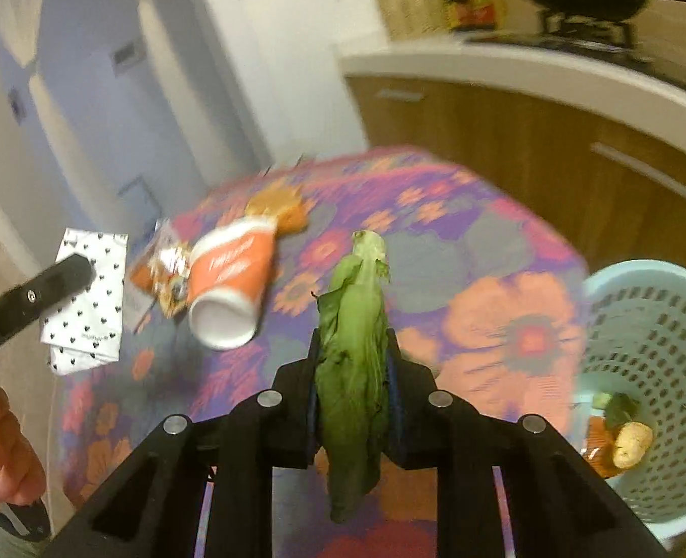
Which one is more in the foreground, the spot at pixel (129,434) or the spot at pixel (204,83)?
The spot at pixel (129,434)
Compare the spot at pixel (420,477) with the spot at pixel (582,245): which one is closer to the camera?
The spot at pixel (420,477)
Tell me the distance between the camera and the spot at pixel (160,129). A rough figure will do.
~1582 millimeters
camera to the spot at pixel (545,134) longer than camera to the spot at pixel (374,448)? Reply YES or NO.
YES
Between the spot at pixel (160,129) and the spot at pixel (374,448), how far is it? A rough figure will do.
~2162 millimeters
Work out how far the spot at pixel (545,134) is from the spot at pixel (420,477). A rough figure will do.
~416 millimeters
